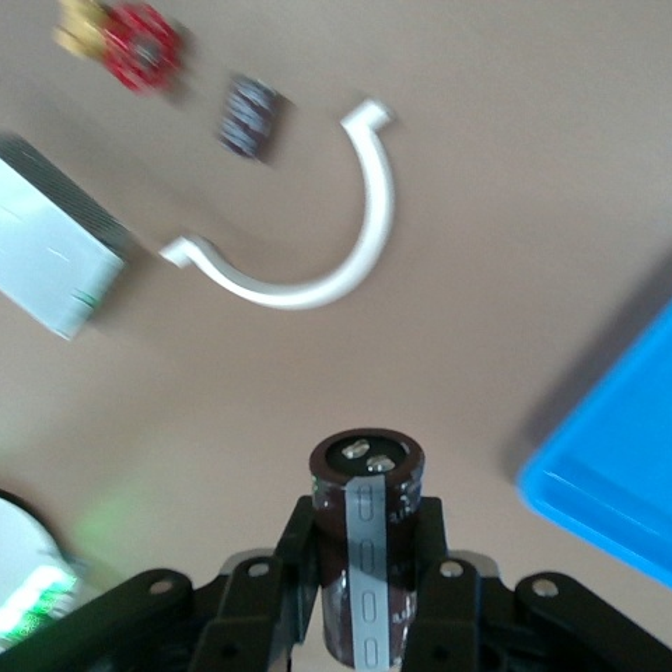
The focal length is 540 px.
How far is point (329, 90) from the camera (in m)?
0.370
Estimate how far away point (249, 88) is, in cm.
35.2
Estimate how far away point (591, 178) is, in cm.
37.1
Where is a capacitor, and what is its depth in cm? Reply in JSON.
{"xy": [249, 111], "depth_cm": 35.7}
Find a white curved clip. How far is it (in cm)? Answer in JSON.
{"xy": [188, 251], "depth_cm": 40.8}
